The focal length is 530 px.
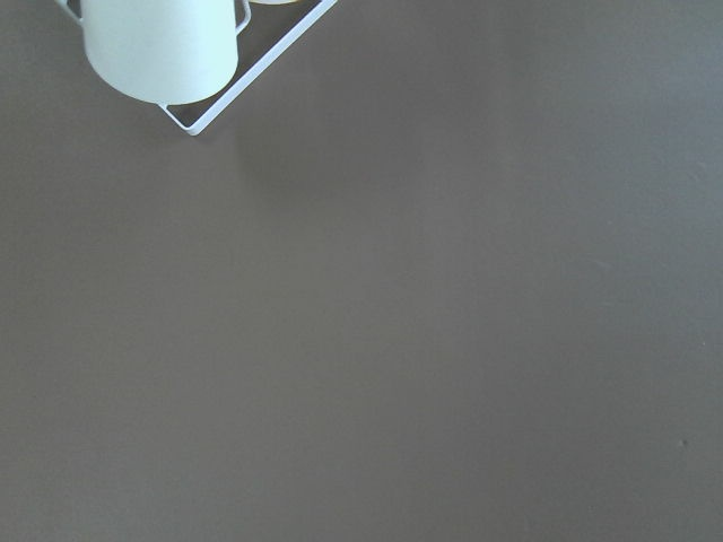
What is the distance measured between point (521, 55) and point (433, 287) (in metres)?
0.17

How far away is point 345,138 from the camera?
36.6 centimetres

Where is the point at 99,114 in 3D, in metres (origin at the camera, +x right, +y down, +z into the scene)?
(-0.180, -0.110, 0.361)

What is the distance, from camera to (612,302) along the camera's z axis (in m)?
0.37

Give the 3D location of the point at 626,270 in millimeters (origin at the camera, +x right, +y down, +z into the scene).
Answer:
(186, -3, 370)

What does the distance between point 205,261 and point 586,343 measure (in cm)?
27.2

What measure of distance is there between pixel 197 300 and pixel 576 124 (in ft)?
0.96

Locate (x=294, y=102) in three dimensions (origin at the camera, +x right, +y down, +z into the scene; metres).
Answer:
(-0.047, -0.120, 0.366)

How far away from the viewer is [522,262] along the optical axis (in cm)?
36.8

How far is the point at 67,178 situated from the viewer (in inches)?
14.18

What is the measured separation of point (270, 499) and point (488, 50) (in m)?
0.35

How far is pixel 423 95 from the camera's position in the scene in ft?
1.21

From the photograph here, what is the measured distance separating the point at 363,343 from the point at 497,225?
0.12 m

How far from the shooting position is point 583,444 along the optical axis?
0.37 meters

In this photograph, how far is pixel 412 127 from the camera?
0.37m

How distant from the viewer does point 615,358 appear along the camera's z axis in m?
0.37

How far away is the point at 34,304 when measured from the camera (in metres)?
0.36
